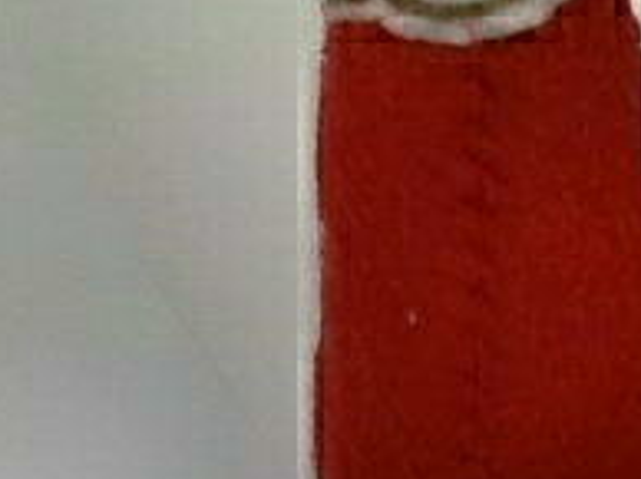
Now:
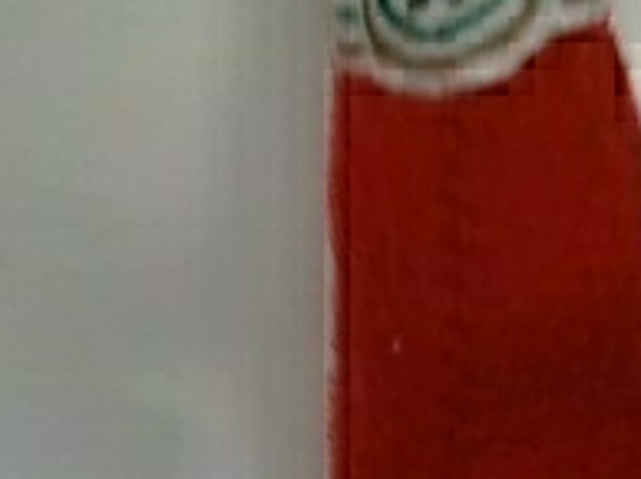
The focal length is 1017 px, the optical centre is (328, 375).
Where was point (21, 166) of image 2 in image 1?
hidden
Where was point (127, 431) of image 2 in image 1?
hidden
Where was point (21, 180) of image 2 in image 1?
hidden
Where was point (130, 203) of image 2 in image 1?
hidden
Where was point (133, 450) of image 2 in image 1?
hidden
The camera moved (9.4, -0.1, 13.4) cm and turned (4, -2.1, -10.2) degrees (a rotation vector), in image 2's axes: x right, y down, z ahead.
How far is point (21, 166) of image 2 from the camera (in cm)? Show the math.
Match in image 1: hidden, so can't triangulate
Depth ≈ 19.6 cm
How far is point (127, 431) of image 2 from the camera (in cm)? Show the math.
Match in image 1: hidden, so can't triangulate
Depth ≈ 19.8 cm
